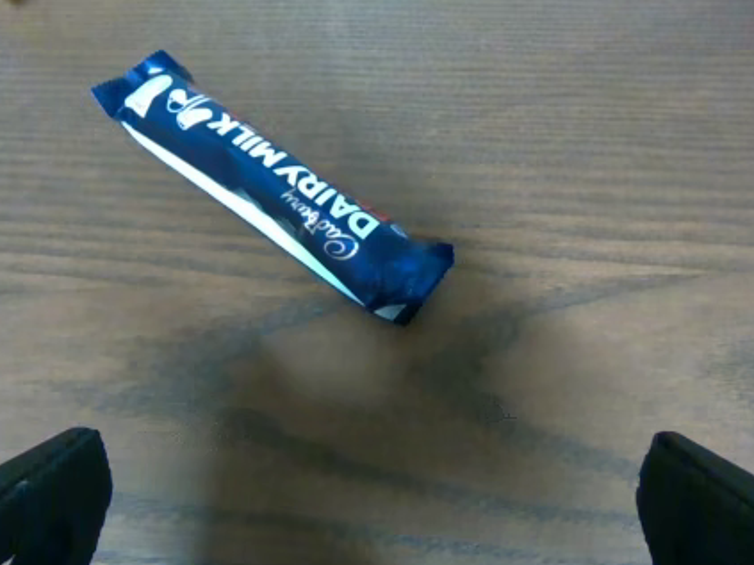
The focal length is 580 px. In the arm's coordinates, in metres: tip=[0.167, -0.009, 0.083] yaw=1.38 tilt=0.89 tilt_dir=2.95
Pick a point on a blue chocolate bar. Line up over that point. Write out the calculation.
Blue chocolate bar: pixel (387, 268)
Going straight down, the gripper lands at: (364, 492)
Gap right in the picture ≈ 0.006 m
Gap up in the picture ≈ 0.068 m
Picture right, in the arm's axes = (cos(yaw), sin(yaw)) = (cos(1.38), sin(1.38)) = (0.190, 0.982)
Picture up, in the arm's axes = (-sin(yaw), cos(yaw)) = (-0.982, 0.190)
Move = gap right · picture right + gap up · picture up = 0.006 · (0.190, 0.982) + 0.068 · (-0.982, 0.190) = (-0.066, 0.019) m
Goal = tip + move = (0.167, -0.009) + (-0.066, 0.019) = (0.101, 0.010) m
Length of the move = √((-0.066)² + 0.019²) = 0.069 m
Lined up already (within 0.02 m)? 0.069 ≥ 0.02, so no
